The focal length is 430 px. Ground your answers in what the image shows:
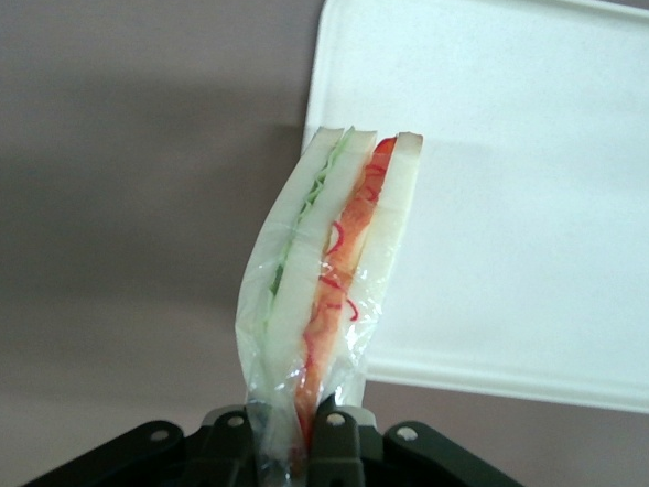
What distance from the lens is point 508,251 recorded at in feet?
0.95

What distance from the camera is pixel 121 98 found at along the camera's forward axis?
25.2 centimetres

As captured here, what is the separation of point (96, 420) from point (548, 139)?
40.3 cm

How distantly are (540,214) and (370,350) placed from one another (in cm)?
15.4

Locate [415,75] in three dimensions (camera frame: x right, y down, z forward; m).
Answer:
(0.053, -0.096, 0.245)

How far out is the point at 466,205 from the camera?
27.7 cm

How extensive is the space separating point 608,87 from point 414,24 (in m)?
0.12

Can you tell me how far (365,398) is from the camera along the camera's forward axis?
34.4cm

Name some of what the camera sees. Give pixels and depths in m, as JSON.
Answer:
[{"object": "cream tray", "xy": [526, 199], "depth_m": 0.276}, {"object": "sandwich", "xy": [327, 288], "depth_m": 0.133}]

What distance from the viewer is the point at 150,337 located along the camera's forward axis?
32.1 centimetres

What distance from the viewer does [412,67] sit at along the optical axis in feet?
0.80

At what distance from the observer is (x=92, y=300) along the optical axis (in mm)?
308

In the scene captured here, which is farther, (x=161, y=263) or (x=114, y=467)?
(x=161, y=263)

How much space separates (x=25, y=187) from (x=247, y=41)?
0.560ft

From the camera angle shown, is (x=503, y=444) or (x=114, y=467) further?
(x=503, y=444)

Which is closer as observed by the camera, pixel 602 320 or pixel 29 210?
pixel 29 210

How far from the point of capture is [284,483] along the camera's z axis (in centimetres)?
11.3

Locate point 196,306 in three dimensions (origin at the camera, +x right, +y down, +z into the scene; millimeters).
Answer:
(-93, 46, 310)
